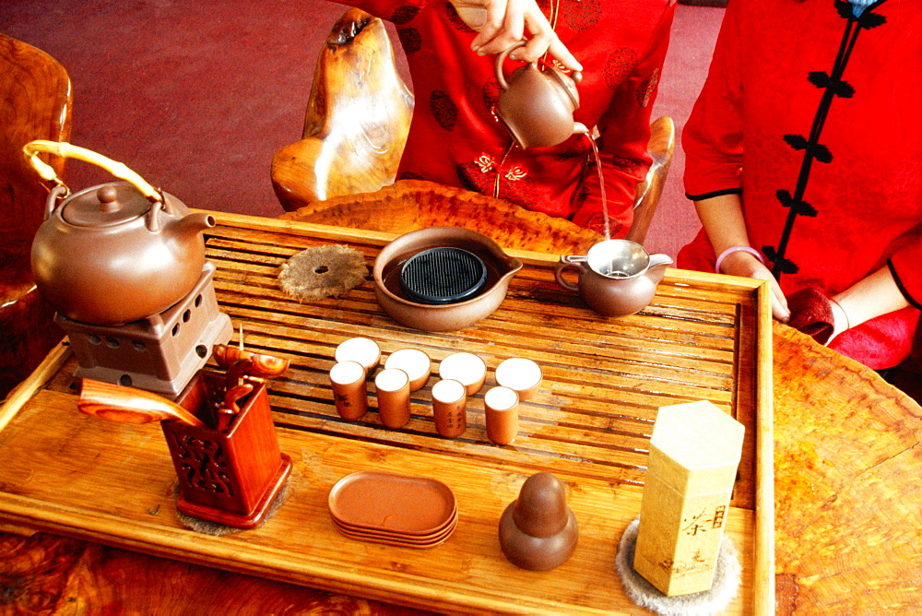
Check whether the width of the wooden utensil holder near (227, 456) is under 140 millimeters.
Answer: Yes.
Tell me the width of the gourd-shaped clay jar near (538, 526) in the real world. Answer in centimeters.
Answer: 6.6 centimeters.
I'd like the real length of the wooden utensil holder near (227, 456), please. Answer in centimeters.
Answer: 13.9 centimeters.
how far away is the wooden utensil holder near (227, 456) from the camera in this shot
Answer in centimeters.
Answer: 88.5 centimeters.
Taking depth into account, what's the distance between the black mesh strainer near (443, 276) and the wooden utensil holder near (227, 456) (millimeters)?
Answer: 367 millimeters.
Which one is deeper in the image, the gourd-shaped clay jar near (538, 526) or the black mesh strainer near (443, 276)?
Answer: The black mesh strainer.
